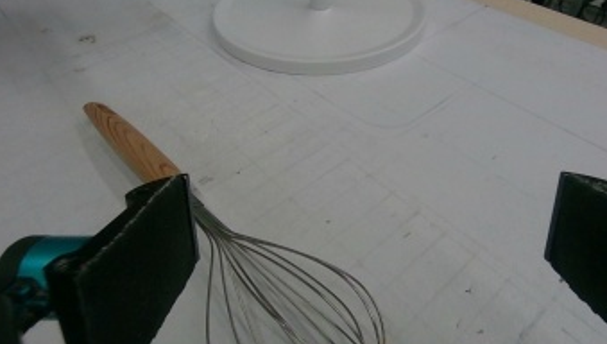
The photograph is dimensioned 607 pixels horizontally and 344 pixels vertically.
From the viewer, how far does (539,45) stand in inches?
13.09

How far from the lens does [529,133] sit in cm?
25.6

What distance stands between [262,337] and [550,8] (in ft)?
5.628

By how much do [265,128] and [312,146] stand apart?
0.126ft

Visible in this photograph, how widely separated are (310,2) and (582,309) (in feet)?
1.090

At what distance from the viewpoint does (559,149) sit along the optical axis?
0.797ft

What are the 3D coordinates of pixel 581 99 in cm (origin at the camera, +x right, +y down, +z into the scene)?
(20.8, -5.4, 27.7)

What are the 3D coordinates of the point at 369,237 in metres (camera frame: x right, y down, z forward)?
(0.036, 0.035, 0.208)

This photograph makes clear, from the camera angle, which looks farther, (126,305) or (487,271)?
(487,271)

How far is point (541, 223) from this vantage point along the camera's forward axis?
20.6 cm

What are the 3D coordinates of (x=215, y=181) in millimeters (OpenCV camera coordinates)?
(-54, 6, 244)

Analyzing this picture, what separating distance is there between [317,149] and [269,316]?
0.376 ft

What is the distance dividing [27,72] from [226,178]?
0.231 metres

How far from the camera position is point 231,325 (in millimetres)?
181

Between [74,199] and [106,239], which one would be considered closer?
[106,239]

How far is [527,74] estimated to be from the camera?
30.4cm

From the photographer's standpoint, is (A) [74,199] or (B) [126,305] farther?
(A) [74,199]

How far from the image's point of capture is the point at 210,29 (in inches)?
15.07

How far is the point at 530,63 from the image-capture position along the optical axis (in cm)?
31.4

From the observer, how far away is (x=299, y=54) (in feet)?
1.062

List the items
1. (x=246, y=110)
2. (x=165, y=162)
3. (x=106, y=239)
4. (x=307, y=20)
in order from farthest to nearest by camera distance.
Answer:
(x=307, y=20), (x=246, y=110), (x=165, y=162), (x=106, y=239)

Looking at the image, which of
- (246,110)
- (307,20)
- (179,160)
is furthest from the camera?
(307,20)

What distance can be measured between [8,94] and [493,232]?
1.220ft
